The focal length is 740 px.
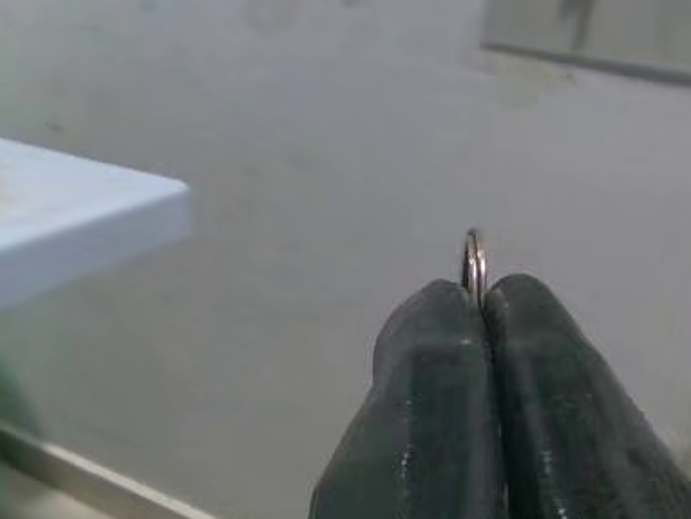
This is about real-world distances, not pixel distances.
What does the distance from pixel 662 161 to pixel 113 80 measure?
0.641m

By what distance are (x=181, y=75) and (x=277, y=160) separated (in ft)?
0.499

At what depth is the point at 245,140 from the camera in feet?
2.801

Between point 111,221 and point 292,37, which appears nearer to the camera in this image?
point 111,221

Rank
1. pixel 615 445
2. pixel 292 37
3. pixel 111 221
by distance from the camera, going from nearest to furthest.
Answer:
pixel 615 445 → pixel 111 221 → pixel 292 37

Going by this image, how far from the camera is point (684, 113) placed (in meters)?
0.593

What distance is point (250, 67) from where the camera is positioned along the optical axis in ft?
2.709

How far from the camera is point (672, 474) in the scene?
0.200ft

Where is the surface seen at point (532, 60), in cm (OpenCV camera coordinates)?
(16.8, -17.8, 64.7)

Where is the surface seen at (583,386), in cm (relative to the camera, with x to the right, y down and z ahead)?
(2.3, 1.2, 6.7)

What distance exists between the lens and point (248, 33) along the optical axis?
81.6cm

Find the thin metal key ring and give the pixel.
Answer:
[474,261]

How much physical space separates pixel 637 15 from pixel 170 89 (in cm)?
53.1

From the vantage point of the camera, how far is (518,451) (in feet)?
0.210

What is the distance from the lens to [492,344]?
0.080 m

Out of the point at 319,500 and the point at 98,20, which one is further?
the point at 98,20

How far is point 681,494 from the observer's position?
5.9cm

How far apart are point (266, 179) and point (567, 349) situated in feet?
2.611
